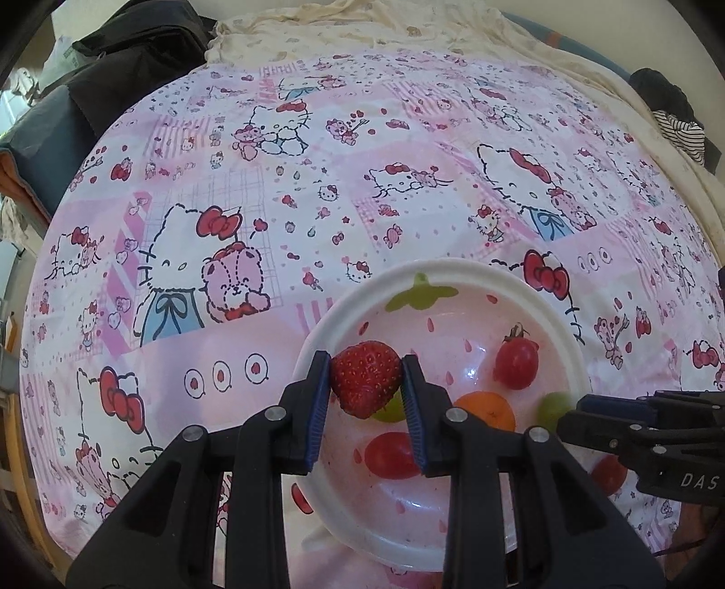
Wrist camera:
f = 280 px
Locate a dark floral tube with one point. I don't see a dark floral tube.
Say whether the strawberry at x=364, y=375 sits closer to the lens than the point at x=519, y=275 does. Yes
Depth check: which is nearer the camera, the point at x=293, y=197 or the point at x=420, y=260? The point at x=420, y=260
